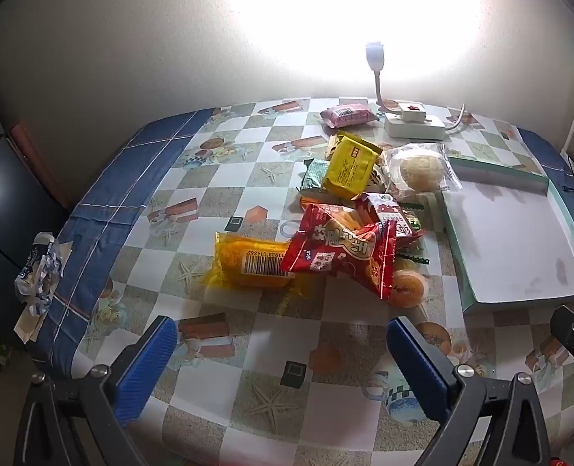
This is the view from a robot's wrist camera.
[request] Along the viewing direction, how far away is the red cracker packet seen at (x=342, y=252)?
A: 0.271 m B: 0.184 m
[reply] B
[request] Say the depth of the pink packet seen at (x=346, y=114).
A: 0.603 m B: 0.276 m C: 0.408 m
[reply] C
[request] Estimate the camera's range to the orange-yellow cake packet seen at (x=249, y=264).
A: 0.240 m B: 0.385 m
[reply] A
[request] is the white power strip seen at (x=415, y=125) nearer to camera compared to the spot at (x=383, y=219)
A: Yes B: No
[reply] B
